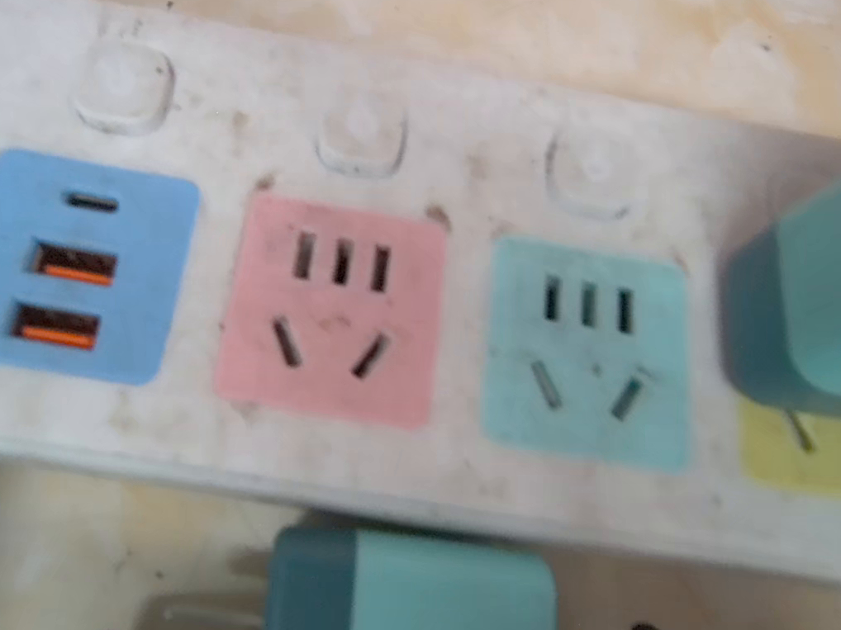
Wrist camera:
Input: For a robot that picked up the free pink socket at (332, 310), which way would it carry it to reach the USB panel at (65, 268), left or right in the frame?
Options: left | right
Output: left
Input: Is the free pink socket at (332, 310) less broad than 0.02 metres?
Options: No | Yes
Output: No
